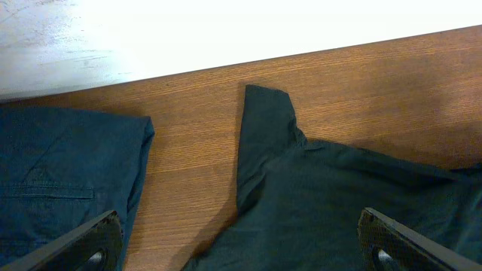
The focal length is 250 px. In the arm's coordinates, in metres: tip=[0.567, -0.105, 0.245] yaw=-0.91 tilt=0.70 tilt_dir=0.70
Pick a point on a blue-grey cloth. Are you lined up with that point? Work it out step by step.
Blue-grey cloth: pixel (74, 151)
Where the gripper would land, going straight down: (247, 203)
Error right in the image ≈ -0.227 m
Error up in the image ≈ 0.064 m
Image right, in the arm's axes = (cos(yaw), sin(yaw)) = (cos(-0.91), sin(-0.91)) = (0.614, -0.790)
Image up, in the arm's axes = (-sin(yaw), cos(yaw)) = (0.790, 0.614)
Move = error right × image right + error up × image up = -0.227 × (0.614, -0.790) + 0.064 × (0.790, 0.614) = (-0.089, 0.219) m
Target = tip + move = (0.567, -0.105) + (-0.089, 0.219) = (0.478, 0.114) m
Length of the move = √((-0.089)² + 0.219²) = 0.236 m
Lined up (within 0.02 m)? 0.236 ≥ 0.02, so no
